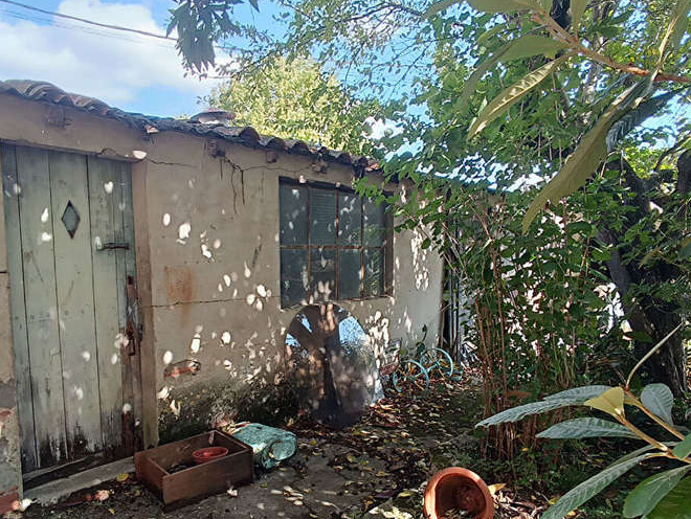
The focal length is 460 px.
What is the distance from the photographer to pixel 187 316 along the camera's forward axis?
12.8 ft

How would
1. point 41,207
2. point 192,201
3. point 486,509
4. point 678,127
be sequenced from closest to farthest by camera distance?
point 486,509
point 41,207
point 192,201
point 678,127

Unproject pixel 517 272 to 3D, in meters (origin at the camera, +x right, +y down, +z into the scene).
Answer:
(1.20, 0.12, 3.39)

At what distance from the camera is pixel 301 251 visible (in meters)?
5.17

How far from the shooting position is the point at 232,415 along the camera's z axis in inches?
166

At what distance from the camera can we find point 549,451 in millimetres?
3325

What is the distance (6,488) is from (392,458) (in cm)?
292

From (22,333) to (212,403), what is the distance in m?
1.66

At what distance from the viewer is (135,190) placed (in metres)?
3.72

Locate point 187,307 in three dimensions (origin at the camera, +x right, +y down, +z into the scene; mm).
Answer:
(-1391, 432, 3894)

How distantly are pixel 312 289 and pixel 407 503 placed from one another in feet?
8.83

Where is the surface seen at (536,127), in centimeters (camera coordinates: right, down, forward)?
(112, -77, 297)

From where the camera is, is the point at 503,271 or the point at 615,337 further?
the point at 615,337

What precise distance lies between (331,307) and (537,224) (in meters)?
2.47

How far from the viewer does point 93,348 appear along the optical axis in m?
3.48

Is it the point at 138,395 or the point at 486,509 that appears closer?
the point at 486,509

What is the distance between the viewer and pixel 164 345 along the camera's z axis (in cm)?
370

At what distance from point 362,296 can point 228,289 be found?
2.19 metres

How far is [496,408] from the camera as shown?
3.48 metres

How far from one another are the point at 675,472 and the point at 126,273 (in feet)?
12.5

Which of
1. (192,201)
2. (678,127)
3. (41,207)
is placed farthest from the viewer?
(678,127)

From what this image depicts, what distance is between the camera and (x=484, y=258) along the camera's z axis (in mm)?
3355

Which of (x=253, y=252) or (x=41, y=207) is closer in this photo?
(x=41, y=207)
